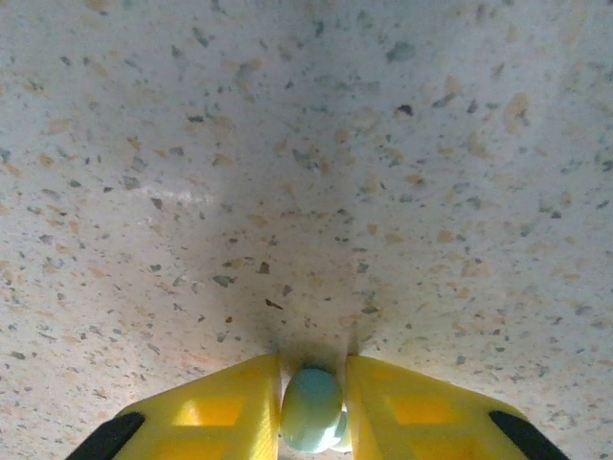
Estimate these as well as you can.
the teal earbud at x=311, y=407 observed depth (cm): 8.4
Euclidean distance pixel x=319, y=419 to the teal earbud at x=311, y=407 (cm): 0.3
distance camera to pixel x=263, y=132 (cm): 6.1
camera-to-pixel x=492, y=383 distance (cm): 9.0
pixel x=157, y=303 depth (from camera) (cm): 8.5
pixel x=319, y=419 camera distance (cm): 8.4
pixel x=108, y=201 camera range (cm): 7.1
